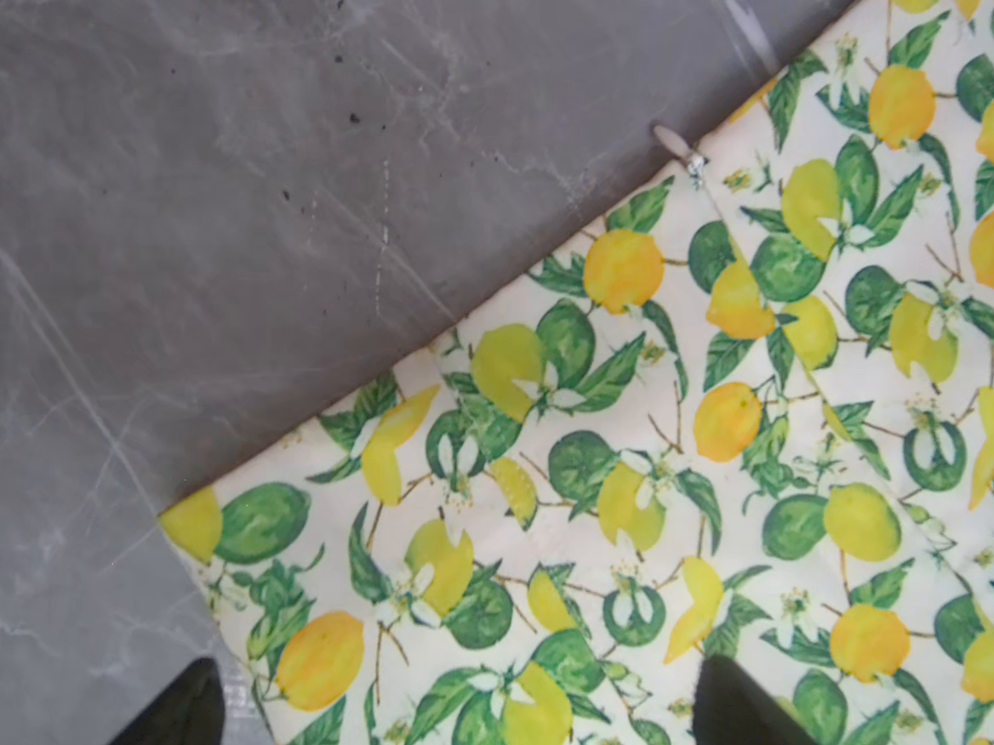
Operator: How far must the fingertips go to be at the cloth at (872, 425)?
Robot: 15.4 cm
